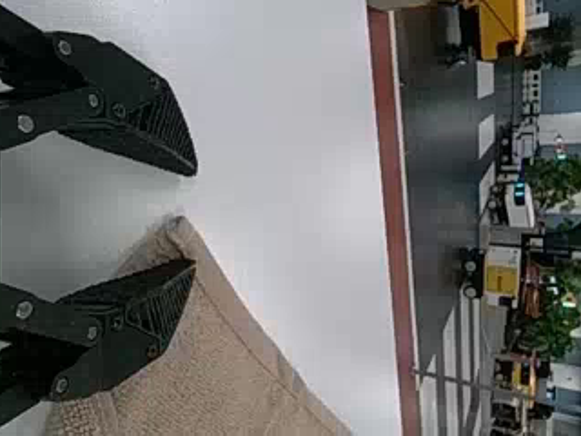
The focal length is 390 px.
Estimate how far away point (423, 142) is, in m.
3.555
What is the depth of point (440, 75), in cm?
399.5
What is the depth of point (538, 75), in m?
12.315
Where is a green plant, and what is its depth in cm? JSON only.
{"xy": [556, 177], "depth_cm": 810.3}
